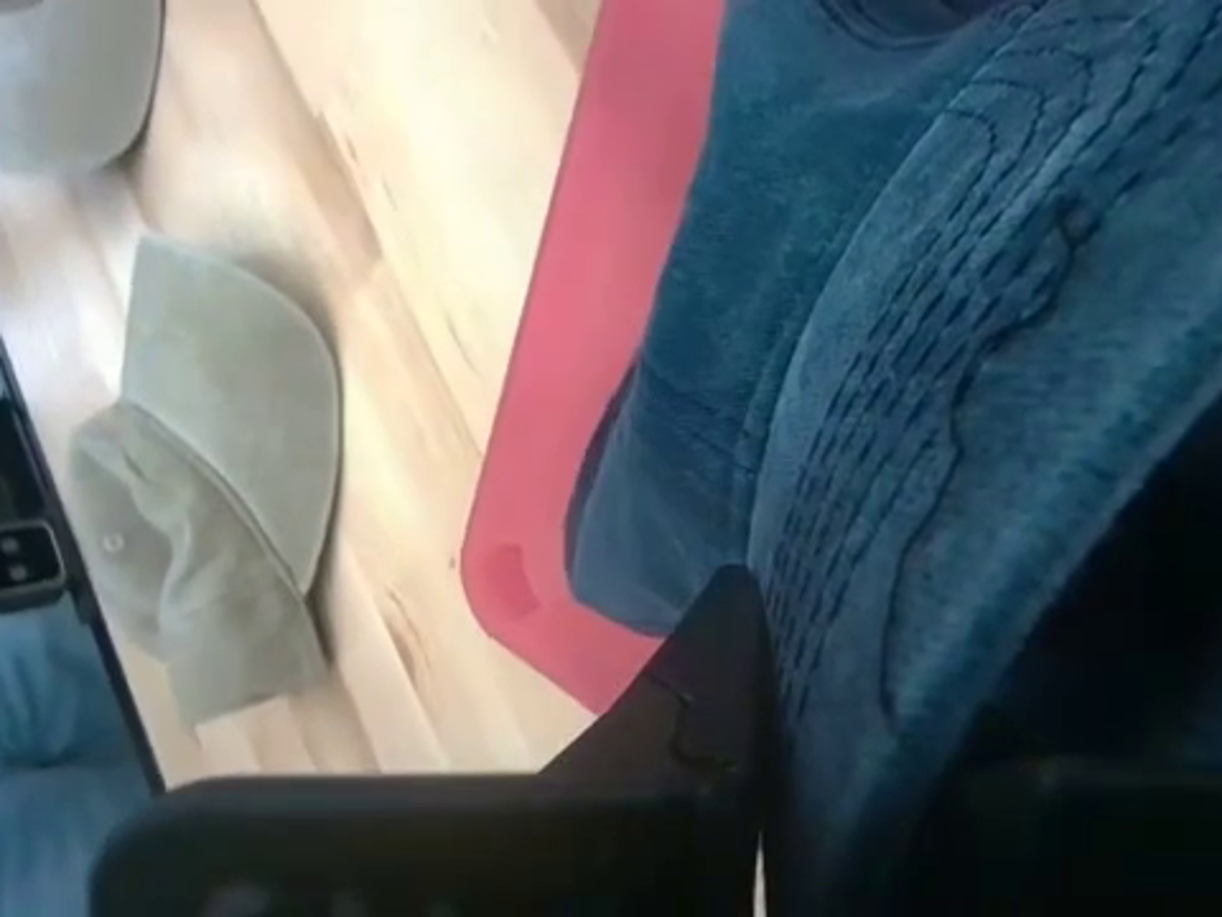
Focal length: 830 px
The maximum extent of the tan hat @ 204,459 is roughly 0.19m.
Depth comparison of the tan hat @ 204,459 and the stitched cloth @ 1037,194: the farther is the tan hat.
